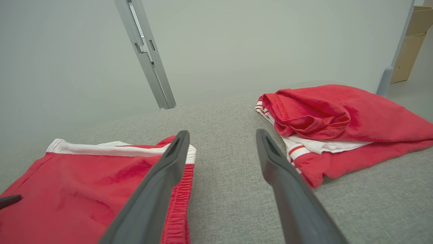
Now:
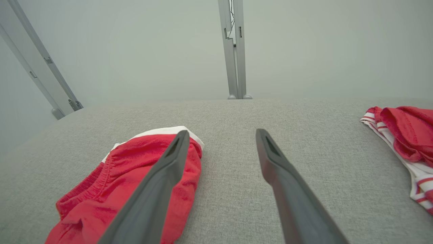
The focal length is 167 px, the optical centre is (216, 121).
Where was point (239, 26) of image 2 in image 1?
[149, 39]
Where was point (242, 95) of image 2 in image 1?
[172, 106]
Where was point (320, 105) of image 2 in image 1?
[225, 102]
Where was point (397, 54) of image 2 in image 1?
[291, 48]
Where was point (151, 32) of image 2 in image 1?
[54, 56]
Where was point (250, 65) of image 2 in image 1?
[171, 76]
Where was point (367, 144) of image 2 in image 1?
[256, 129]
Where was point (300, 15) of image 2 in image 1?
[204, 24]
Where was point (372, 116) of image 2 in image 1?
[261, 103]
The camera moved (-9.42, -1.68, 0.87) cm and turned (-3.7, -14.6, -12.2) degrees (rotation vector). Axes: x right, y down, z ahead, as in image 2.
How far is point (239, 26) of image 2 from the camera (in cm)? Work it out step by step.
Match in image 1: (149, 39)
Lens distortion: small
With the camera's turn undone = (149, 39) rotated by (3.7, 14.6, 12.2) degrees = (212, 22)
Shift in x = 212 - 239 = -27 px
Pixels from centre = 212 - 216 = -4 px
Depth = (focal length * move right - pixels from centre * move ahead) / shift = (167 * (-9.42) - (-4) * 0.87) / (-27) = (-1573.14 - (-3.48)) / (-27) = -1569.66 / (-27) = 58.1 cm
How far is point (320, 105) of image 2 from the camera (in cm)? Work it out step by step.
Match in image 1: (225, 102)
Lens distortion: small
With the camera's turn undone = (225, 102) rotated by (3.7, 14.6, 12.2) degrees = (275, 97)
Shift in x = 275 - 320 = -45 px
Pixels from centre = 275 - 216 = 59 px
Depth = (focal length * move right - pixels from centre * move ahead) / shift = (167 * (-9.42) - 59 * 0.87) / (-45) = (-1573.14 - 51.33) / (-45) = -1624.47 / (-45) = 36.1 cm
